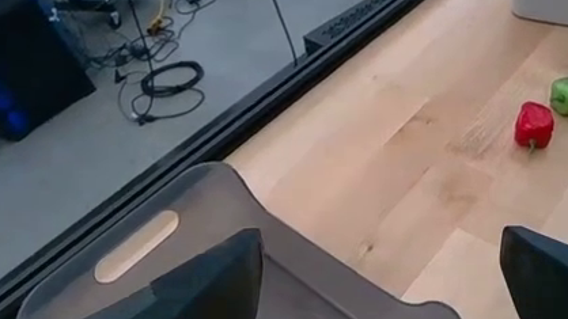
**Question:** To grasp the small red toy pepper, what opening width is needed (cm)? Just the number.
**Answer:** 2.7

